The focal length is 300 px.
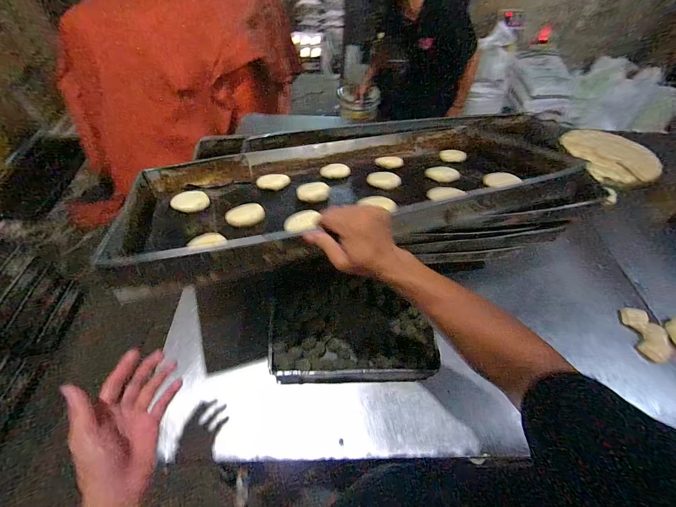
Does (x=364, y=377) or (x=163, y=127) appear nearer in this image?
(x=364, y=377)

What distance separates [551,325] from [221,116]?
5.902 feet

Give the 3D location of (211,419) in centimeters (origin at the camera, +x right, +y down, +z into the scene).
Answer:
(-25.3, 33.3, 59.7)

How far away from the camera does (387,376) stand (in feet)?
1.994

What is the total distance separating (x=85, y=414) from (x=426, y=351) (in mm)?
566

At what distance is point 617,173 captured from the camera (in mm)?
1166

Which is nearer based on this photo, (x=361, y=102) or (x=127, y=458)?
(x=127, y=458)

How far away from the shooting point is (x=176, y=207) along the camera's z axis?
58.7 centimetres

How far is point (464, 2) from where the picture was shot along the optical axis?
1.421 metres

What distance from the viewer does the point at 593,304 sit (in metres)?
0.740

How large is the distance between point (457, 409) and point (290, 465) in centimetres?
35.2

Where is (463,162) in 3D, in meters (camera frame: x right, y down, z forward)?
(0.326, -0.236, 0.774)

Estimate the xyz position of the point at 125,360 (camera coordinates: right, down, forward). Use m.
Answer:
(-0.281, 0.141, 0.394)

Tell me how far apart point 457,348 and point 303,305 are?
385 mm

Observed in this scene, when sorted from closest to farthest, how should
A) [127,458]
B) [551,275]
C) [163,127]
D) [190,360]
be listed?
[127,458], [190,360], [551,275], [163,127]

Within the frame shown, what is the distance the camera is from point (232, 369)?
0.670 m

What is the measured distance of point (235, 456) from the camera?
574 millimetres

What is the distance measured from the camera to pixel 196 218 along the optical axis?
576 mm

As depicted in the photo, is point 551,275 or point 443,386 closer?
point 443,386

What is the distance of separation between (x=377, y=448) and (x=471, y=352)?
329 millimetres

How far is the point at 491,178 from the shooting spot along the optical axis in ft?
2.049

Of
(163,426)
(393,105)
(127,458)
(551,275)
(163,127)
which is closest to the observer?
(127,458)

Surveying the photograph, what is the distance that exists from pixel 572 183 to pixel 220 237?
68.0 centimetres
